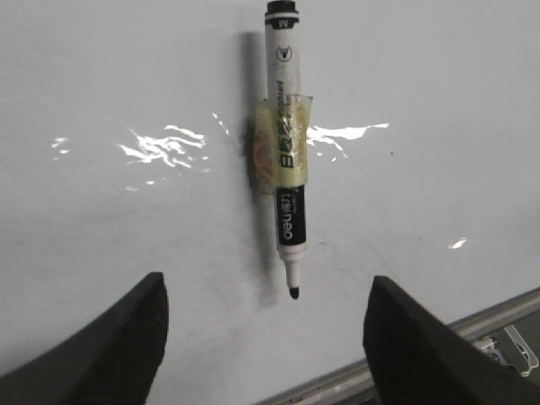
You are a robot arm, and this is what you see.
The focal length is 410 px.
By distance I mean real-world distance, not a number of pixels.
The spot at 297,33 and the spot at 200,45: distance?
4.4 centimeters.
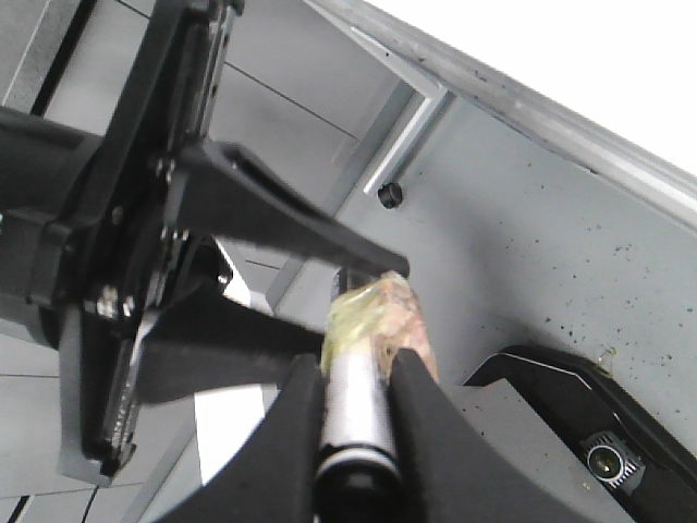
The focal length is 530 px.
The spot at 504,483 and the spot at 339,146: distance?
126.9 centimeters.
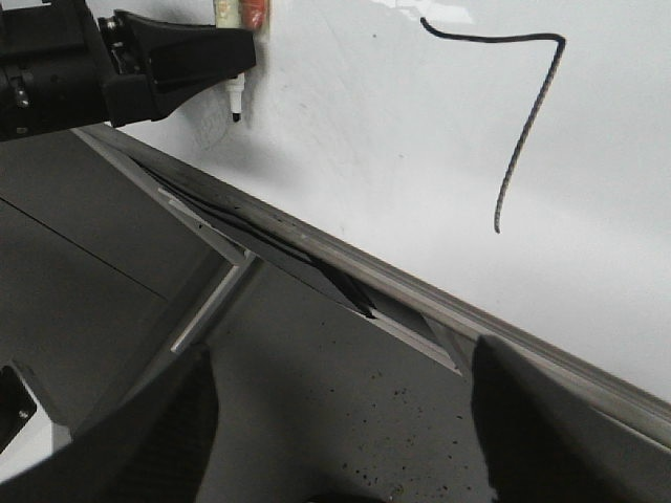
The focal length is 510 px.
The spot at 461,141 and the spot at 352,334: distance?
103.8 centimeters.
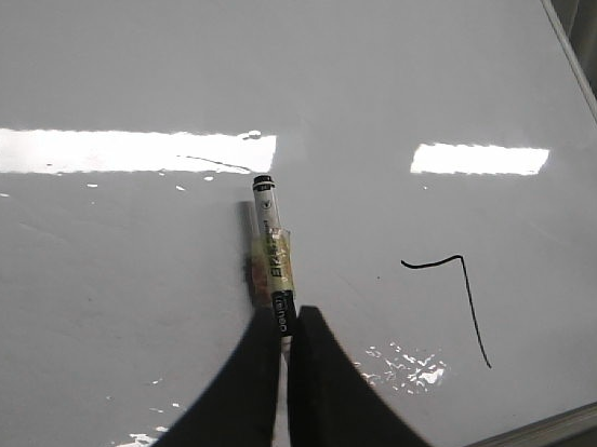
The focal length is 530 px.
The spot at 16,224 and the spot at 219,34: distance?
20.8 centimeters.
